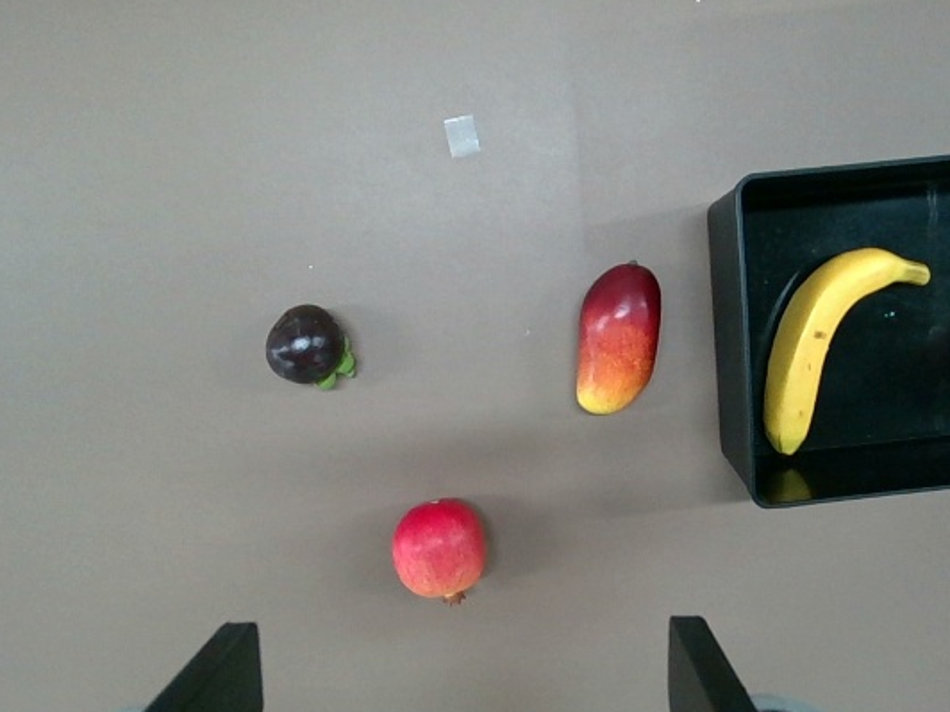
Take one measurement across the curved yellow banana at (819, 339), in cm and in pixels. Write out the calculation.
Real span: about 15.9 cm
Endpoints: (764, 411), (888, 252)
Apparent span = sqrt((888 - 764)^2 + (411 - 252)^2) = 202 px
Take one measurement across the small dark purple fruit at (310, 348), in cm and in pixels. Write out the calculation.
Real span: about 5.9 cm
Endpoints: (272, 367), (343, 332)
Apparent span = sqrt((343 - 272)^2 + (367 - 332)^2) = 79 px
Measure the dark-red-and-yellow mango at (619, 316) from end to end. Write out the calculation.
Real span: about 11.5 cm
Endpoints: (616, 410), (621, 264)
Apparent span = sqrt((621 - 616)^2 + (410 - 264)^2) = 146 px
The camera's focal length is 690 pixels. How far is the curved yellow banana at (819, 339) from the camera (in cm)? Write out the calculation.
Depth = focal length * real span / apparent span = 690 * 15.9 / 202 = 54.3 cm
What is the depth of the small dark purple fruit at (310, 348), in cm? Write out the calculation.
Depth = focal length * real span / apparent span = 690 * 5.9 / 79 = 51.5 cm
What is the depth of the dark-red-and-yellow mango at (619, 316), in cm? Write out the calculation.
Depth = focal length * real span / apparent span = 690 * 11.5 / 146 = 54.3 cm
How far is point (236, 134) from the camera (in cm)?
55.2
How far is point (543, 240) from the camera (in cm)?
57.0
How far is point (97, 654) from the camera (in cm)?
61.7
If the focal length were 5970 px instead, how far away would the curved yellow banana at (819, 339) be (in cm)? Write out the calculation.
Depth = focal length * real span / apparent span = 5970 * 15.9 / 202 = 469.9 cm
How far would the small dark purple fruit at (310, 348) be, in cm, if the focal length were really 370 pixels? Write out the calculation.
Depth = focal length * real span / apparent span = 370 * 5.9 / 79 = 27.6 cm
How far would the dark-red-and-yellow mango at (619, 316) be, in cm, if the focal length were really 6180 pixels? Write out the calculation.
Depth = focal length * real span / apparent span = 6180 * 11.5 / 146 = 486.8 cm
